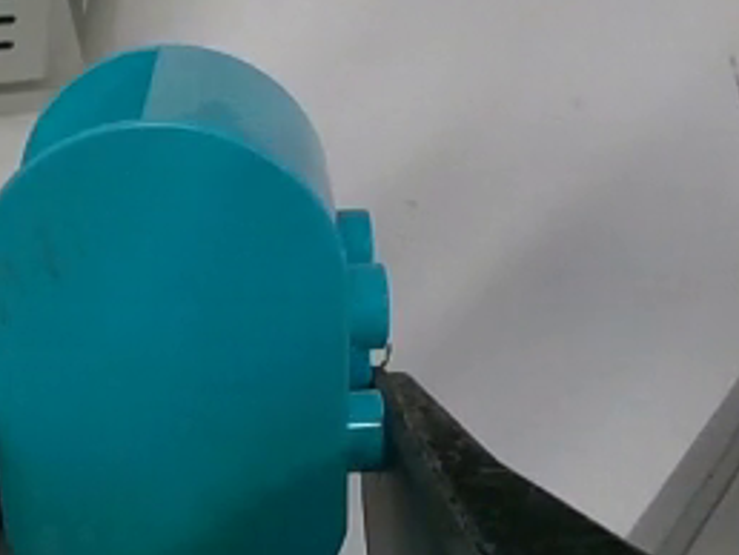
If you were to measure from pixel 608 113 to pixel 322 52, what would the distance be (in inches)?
5.05

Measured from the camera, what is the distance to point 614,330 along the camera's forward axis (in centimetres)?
44.1

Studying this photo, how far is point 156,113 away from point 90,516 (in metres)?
0.046

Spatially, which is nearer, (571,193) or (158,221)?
(158,221)

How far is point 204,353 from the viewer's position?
0.378ft

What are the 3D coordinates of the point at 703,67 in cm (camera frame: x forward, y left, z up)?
(52.9, -15.0, 9.6)

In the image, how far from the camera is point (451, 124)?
463 millimetres

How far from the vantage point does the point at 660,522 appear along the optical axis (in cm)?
41.0

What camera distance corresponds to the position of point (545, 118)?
0.482m

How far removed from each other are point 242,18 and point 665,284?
200mm

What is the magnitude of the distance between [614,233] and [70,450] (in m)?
0.371

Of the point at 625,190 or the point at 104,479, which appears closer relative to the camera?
the point at 104,479

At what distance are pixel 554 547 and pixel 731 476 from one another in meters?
0.372

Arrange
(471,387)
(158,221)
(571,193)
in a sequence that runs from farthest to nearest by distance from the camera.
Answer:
(571,193), (471,387), (158,221)

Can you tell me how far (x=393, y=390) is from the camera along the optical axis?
0.435ft

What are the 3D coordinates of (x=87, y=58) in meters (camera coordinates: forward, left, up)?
(0.376, 0.096, 0.075)

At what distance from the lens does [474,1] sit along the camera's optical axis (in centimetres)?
50.2

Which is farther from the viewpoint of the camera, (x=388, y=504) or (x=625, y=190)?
(x=625, y=190)

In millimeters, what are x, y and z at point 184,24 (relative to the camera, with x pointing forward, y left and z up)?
(444, 74, 101)

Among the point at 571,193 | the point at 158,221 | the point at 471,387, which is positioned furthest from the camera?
the point at 571,193

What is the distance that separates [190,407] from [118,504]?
1.5 centimetres

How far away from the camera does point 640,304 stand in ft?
1.479

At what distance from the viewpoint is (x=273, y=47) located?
45.3 centimetres
